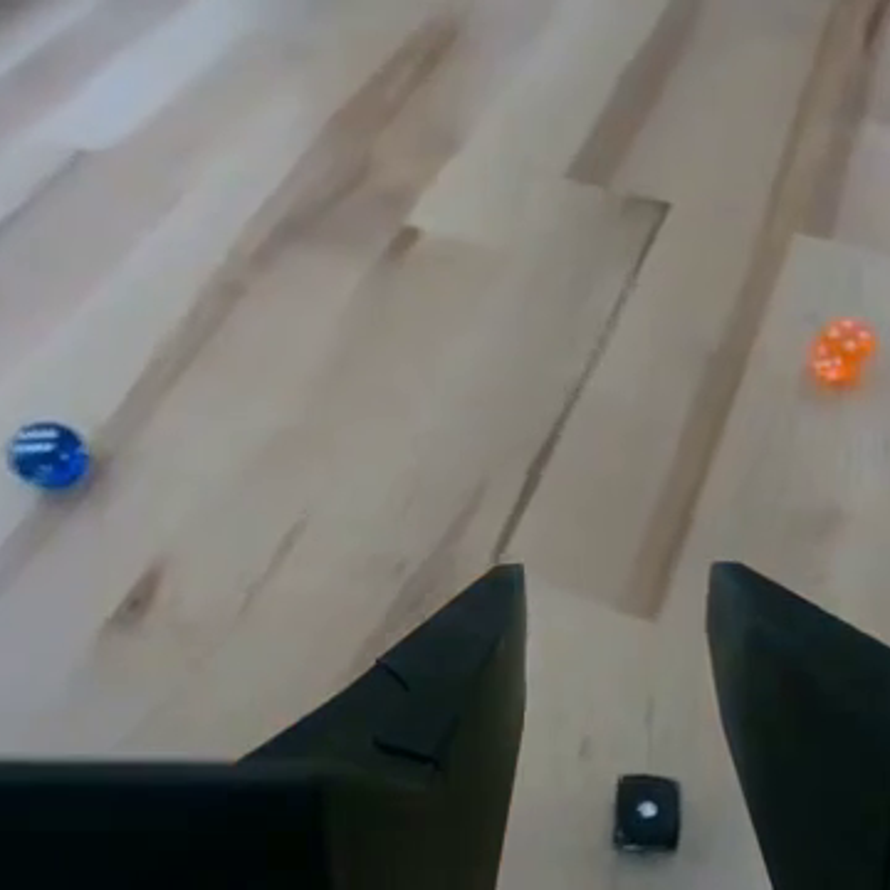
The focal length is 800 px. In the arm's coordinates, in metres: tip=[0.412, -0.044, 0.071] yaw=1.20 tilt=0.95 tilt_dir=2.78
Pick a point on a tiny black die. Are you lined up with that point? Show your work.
Tiny black die: pixel (646, 812)
Where the gripper would land, going straight down: (605, 754)
Error right in the picture ≈ 0.007 m
Error up in the picture ≈ -0.015 m
Picture right, in the arm's axes = (cos(yaw), sin(yaw)) = (cos(1.20), sin(1.20)) = (0.362, 0.932)
Picture up, in the arm's axes = (-sin(yaw), cos(yaw)) = (-0.932, 0.362)
Move = error right × picture right + error up × picture up = 0.007 × (0.362, 0.932) + (-0.015) × (-0.932, 0.362) = (0.017, 0.001) m
New position = tip + move = (0.412, -0.044) + (0.017, 0.001) = (0.429, -0.043) m
Length of the move = √(0.017² + 0.001²) = 0.017 m
Lined up (within 0.02 m)? 0.017 < 0.02, so yes
